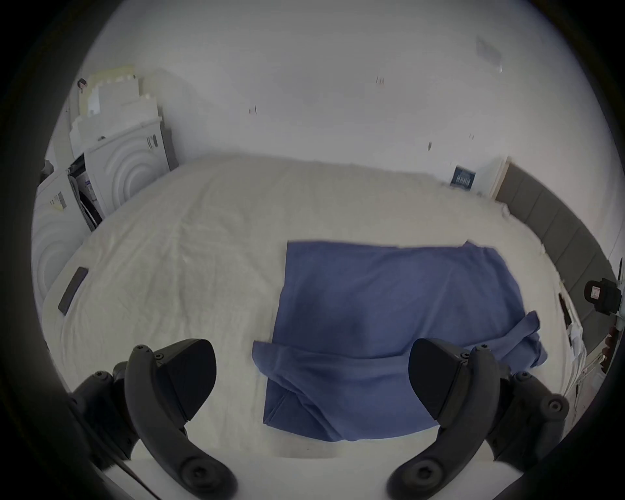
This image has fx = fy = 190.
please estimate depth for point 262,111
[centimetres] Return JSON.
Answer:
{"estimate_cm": 78.4}
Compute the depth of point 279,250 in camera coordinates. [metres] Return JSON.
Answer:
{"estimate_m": 0.363}
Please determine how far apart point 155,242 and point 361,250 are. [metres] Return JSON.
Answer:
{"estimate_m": 0.497}
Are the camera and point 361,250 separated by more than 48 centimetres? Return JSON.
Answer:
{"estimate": false}
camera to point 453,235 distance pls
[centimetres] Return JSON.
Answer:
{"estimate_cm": 45.2}
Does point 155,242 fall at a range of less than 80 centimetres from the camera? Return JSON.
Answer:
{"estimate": true}
